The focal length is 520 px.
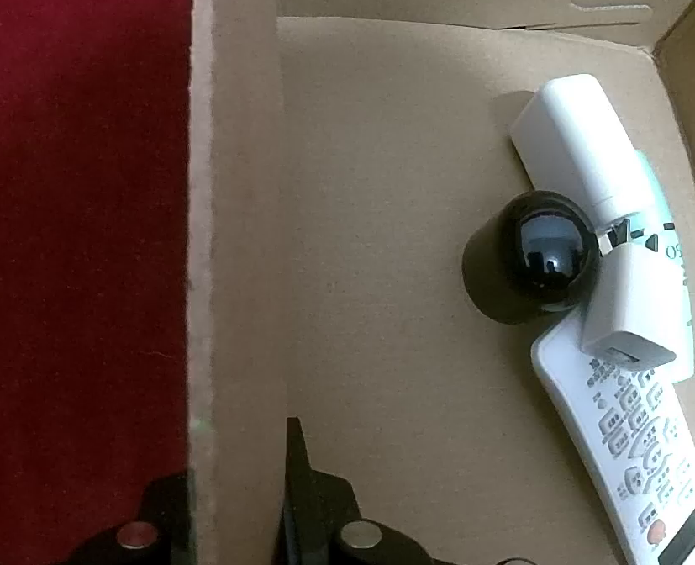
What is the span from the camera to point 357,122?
186 millimetres

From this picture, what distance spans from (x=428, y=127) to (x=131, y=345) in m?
0.133

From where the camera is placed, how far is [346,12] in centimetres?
19.4

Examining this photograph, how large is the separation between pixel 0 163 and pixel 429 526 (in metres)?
0.210

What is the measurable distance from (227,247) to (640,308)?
4.76 inches

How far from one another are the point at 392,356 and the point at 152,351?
0.257 feet

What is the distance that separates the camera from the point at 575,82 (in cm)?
15.5

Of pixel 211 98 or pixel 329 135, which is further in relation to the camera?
pixel 329 135

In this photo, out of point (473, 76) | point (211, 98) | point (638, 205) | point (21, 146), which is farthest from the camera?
point (473, 76)

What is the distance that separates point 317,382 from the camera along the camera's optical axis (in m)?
0.163

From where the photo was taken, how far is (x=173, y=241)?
0.168 m

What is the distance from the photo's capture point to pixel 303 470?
0.320 feet

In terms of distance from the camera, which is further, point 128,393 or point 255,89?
point 128,393

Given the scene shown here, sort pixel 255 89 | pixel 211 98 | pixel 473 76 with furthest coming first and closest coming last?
pixel 473 76
pixel 255 89
pixel 211 98

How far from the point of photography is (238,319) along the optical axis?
2.68 inches

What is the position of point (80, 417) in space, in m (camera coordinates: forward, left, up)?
(0.149, 0.087, -0.045)

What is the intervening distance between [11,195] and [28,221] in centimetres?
1.6

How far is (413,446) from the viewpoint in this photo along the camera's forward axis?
0.162 metres

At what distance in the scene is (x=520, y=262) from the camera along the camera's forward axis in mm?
145

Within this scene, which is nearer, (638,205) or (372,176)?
(638,205)

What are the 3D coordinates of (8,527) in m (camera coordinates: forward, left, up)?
(0.136, 0.114, -0.087)

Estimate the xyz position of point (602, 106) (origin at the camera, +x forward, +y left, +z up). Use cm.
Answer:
(15.4, -9.0, 5.9)

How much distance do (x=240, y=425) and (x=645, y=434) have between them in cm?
15.1
